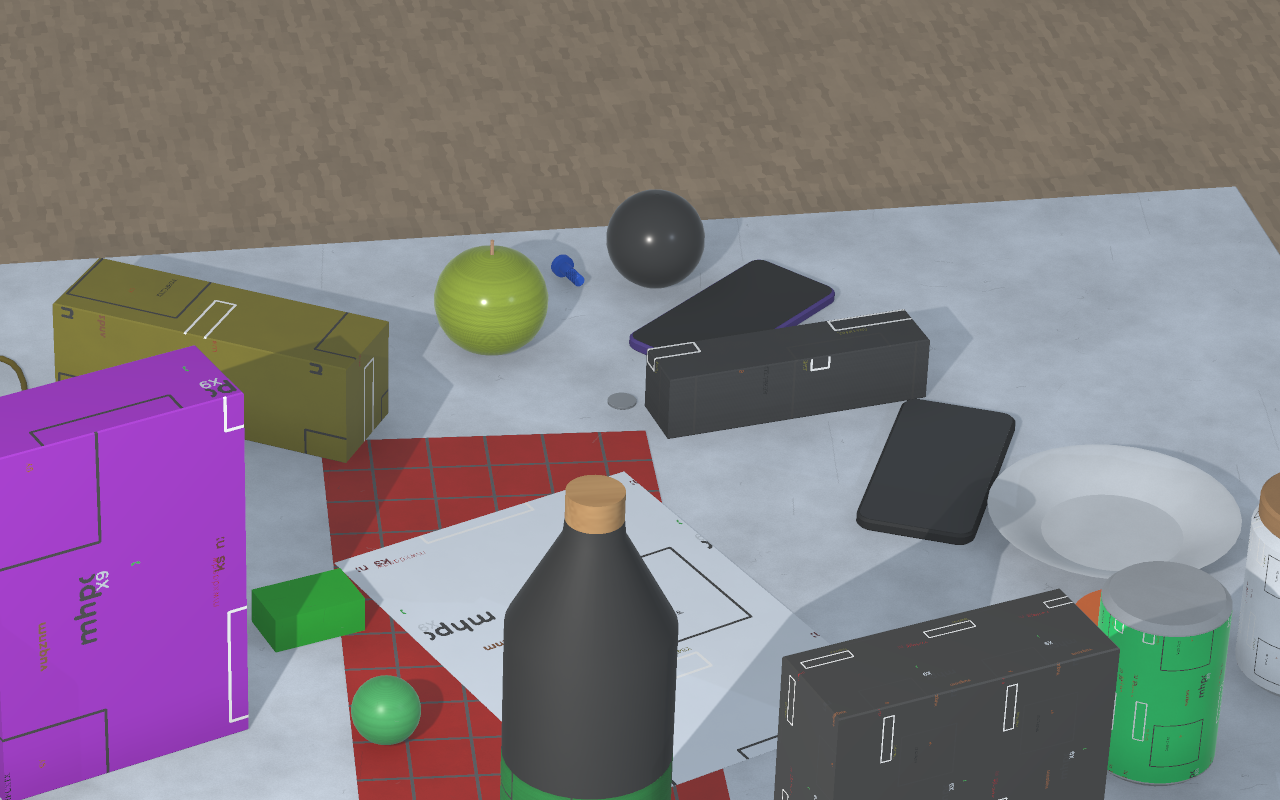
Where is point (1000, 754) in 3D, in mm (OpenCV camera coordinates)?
(183, 180, 2248)

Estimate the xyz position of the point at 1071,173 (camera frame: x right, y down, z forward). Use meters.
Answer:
(0.499, -0.262, 5.133)

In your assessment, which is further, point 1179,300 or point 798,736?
point 1179,300

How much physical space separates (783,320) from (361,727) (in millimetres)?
558

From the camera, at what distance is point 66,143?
511.4 cm

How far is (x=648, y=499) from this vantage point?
2.771 meters

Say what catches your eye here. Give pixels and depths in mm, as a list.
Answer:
- bolt [566, 269]: 3000 mm
- can [1165, 669]: 2481 mm

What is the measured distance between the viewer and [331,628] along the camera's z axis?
2.623 m

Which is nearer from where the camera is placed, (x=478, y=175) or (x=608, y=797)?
(x=608, y=797)

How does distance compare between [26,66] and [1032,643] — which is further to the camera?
[26,66]

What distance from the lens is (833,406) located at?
2.868 metres

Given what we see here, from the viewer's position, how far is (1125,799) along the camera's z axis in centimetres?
251.5

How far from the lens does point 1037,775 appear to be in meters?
2.267

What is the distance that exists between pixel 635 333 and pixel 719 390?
12.3cm

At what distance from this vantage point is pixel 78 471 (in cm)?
239.4

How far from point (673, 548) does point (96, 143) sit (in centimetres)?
251.0

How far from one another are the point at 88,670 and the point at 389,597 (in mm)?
259

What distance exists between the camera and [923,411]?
2.860 metres
